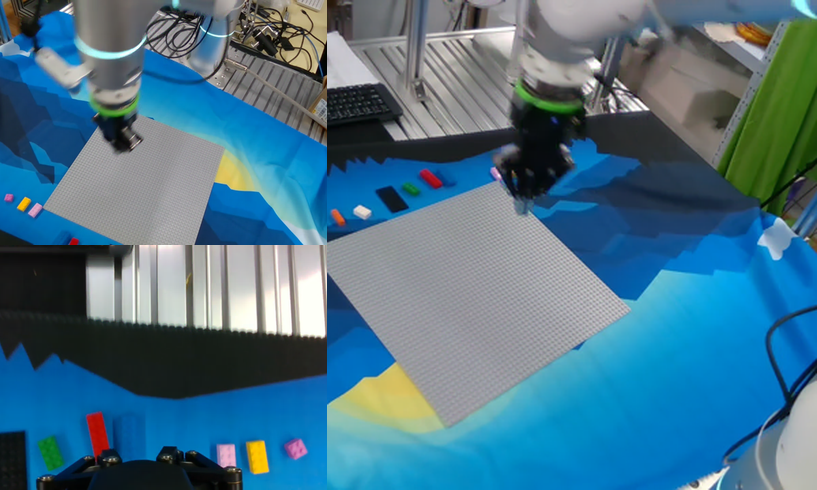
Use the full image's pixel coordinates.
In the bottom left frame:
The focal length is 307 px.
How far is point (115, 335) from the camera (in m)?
0.334
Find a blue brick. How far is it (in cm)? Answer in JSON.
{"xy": [130, 434], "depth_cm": 32.4}
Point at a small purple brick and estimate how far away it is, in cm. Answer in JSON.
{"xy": [295, 448], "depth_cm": 32.8}
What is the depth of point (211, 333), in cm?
34.3
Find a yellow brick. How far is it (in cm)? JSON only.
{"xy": [257, 456], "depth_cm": 32.6}
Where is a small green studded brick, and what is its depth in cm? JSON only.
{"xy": [50, 452], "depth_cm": 30.7}
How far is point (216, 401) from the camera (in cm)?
33.6
